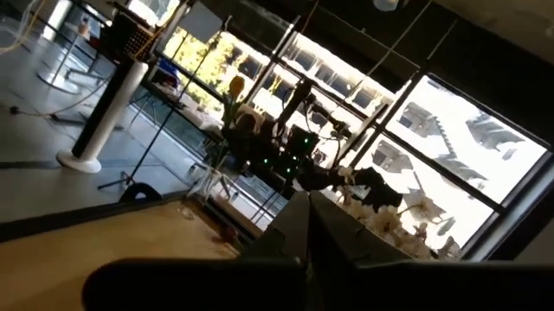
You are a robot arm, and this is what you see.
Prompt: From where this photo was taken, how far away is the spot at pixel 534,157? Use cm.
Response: about 280.3 cm

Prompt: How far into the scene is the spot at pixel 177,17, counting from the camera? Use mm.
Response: about 3444 mm

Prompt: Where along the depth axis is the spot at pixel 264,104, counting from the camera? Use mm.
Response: about 3577 mm

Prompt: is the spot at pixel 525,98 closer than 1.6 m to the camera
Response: no

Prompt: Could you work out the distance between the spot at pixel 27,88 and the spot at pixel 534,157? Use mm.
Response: about 5024 mm

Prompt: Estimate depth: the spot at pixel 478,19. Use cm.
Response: about 260.8 cm

